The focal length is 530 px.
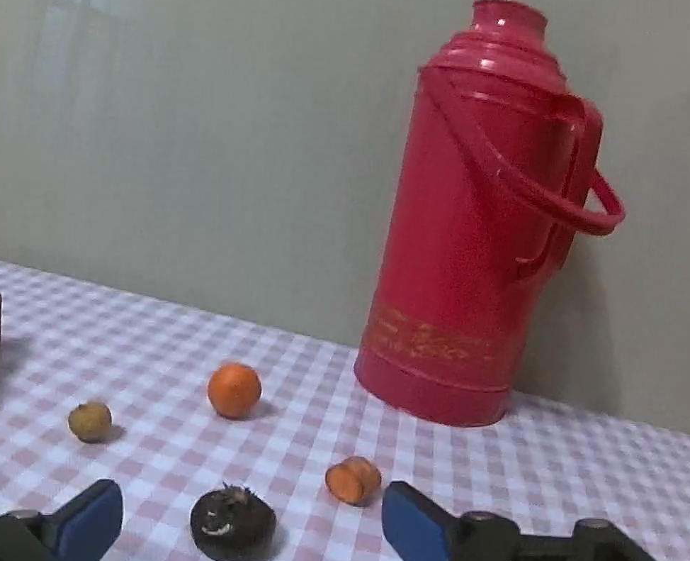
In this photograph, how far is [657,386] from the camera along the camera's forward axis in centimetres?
54.2

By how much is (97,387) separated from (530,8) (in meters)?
0.471

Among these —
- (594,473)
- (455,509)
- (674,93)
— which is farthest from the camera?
(674,93)

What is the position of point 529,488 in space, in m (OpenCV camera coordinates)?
(0.143, 0.147, 0.354)

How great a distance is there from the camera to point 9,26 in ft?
1.858

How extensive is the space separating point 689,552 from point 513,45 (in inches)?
16.23

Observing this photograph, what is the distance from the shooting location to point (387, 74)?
1.728ft

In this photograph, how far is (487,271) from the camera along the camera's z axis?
40.2 cm

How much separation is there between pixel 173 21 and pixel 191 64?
6.2 centimetres

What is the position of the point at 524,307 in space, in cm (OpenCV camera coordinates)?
(15.1, 1.8, 42.5)

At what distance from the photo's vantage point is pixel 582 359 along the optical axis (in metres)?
0.550

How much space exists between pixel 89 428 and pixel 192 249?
0.336 m

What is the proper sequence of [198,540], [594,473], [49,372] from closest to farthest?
[198,540] < [49,372] < [594,473]

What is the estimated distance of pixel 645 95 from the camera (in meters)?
0.489

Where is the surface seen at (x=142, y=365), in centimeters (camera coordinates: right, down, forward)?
(-16.6, 6.8, 40.8)

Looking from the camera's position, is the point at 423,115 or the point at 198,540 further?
the point at 423,115

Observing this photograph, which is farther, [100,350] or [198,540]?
[100,350]

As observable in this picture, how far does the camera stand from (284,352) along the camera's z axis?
49.6 cm

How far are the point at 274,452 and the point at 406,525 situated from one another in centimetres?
23.0

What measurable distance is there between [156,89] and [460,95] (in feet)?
1.184

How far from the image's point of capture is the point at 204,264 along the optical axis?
595 mm

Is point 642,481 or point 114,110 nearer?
point 642,481

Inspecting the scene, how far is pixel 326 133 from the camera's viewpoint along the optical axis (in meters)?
0.548
